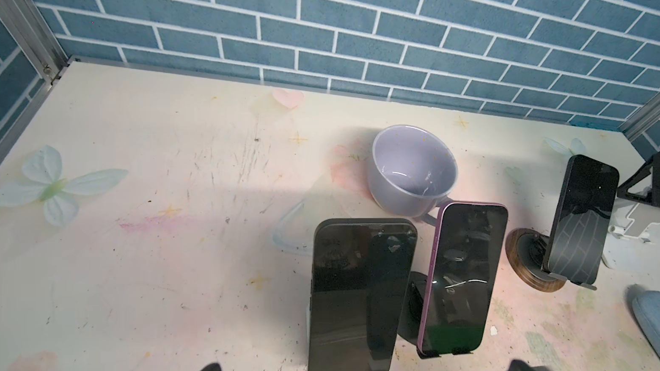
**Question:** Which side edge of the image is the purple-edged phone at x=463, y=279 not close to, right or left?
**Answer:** left

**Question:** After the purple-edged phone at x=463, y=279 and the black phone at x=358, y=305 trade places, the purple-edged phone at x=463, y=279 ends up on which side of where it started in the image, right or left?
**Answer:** left

